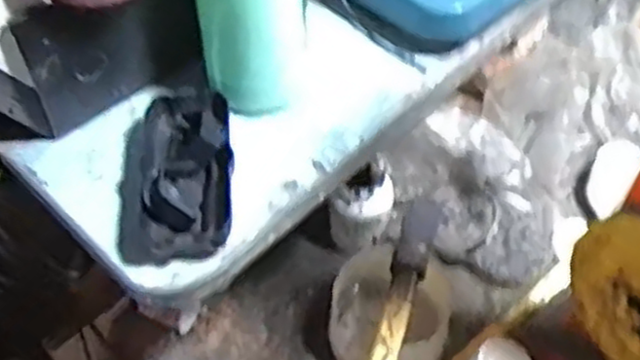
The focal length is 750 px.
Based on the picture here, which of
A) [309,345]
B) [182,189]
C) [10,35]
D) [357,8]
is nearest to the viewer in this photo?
[10,35]

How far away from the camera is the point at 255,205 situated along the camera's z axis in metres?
0.43

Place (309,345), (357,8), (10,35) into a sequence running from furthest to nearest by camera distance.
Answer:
(309,345) > (357,8) > (10,35)

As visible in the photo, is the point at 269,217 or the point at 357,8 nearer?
the point at 269,217

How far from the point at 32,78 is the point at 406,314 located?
0.29 meters

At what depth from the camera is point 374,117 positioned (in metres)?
0.48

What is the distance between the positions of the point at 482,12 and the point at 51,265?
0.38 m

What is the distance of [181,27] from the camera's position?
0.46 m

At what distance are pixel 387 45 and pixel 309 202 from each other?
0.453 ft

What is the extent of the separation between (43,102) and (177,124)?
8.0cm

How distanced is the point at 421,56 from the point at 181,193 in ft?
0.62

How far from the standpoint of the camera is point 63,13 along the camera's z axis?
15.39 inches

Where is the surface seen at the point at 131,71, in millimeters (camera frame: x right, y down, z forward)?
(-117, -68, 461)

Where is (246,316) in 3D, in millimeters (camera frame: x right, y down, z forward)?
(-59, 109, 595)

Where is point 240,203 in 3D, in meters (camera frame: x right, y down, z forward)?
(-0.046, 0.014, 0.425)

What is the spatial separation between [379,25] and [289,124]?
9.9 centimetres

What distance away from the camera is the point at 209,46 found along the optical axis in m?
0.47

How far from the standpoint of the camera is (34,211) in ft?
1.78

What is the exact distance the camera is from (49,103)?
0.44 metres

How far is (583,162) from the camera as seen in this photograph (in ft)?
2.17

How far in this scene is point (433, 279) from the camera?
0.56 metres

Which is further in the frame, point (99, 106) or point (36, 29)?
point (99, 106)

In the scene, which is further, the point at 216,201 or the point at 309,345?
the point at 309,345
